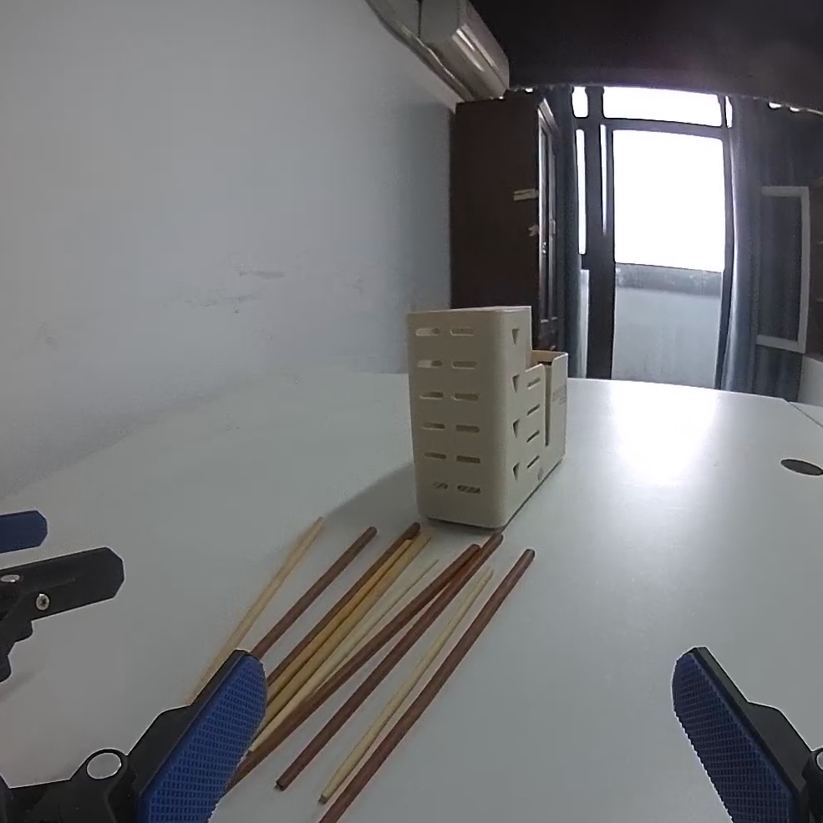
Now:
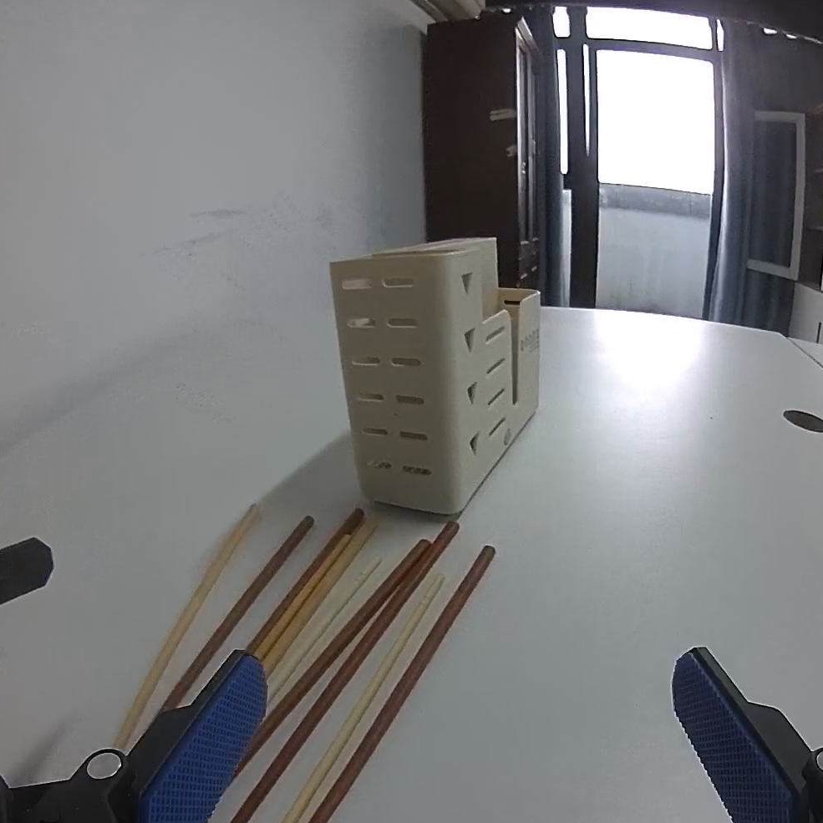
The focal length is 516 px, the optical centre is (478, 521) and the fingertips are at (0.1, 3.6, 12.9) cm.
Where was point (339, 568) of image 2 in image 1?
[401, 565]
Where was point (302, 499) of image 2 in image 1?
[364, 514]
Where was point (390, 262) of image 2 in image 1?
[456, 316]
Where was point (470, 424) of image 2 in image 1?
[514, 454]
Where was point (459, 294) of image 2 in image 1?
[509, 344]
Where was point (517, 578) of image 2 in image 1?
[545, 590]
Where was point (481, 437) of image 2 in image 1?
[521, 467]
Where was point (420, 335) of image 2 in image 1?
[478, 375]
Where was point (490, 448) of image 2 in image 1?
[527, 478]
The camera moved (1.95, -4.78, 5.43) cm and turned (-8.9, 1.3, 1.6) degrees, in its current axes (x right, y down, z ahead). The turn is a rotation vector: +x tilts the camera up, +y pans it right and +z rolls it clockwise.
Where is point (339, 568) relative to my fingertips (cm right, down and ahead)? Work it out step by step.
In image 1: (401, 565)
Lens distortion: small
Corrected for the turn = (401, 565) rotated by (8.9, -1.3, -1.6) degrees = (389, 487)
Shift in y = 487 − 568 = -81 px
Pixels from centre = 487 − 521 = -34 px
Depth = (focal length × move down − pixels from centre × move ahead) / shift = (516 × (-4.78) − (-34) × 5.43) / (-81) = (-2466.48 − (-184.62)) / (-81) = -2281.86 / (-81) = 28.2 cm
Right of the camera ≈ -7.8 cm
Down from the camera ≈ 2.7 cm
Offset = (right, down, depth) − fingertips = (-7.8, 2.7, 28.2) − (0.1, 3.6, 12.9) = (-7.9, -0.9, 15.3) cm
Between the fingers? no
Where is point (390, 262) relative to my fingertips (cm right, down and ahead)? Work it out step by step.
In image 1: (456, 316)
Lens distortion: too large to triangulate
Depth by eye ≈ 24.0 cm
Right of the camera ≈ -4.6 cm
Down from the camera ≈ -13.4 cm
Offset = (right, down, depth) − fingertips = (-4.6, -13.4, 24.0) − (0.1, 3.6, 12.9) = (-4.7, -17.0, 11.1) cm
Between the fingers? no
